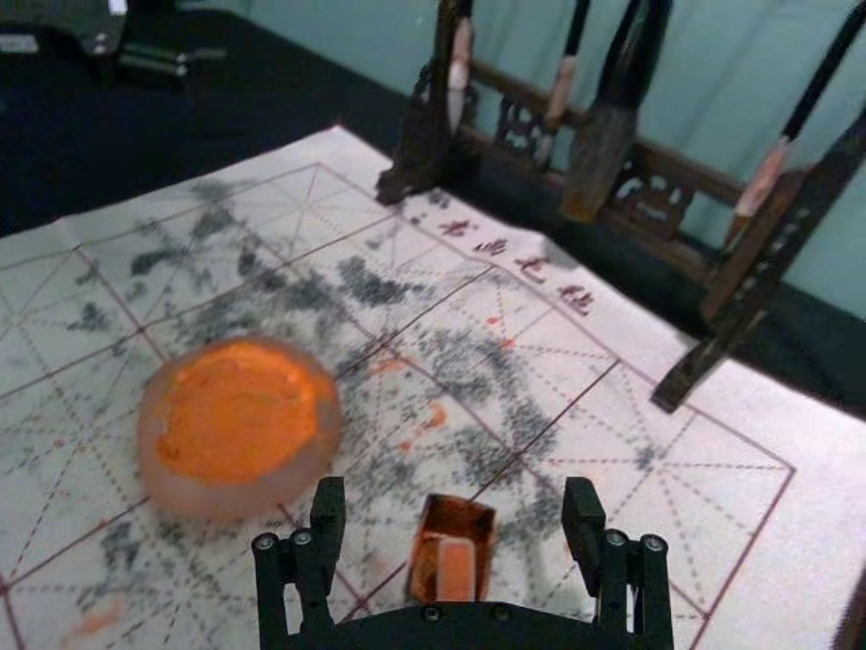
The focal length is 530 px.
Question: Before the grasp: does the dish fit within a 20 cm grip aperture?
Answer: Yes.

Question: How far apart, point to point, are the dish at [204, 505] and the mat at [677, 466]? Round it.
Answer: 22 cm.

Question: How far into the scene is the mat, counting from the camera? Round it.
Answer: 26 cm.

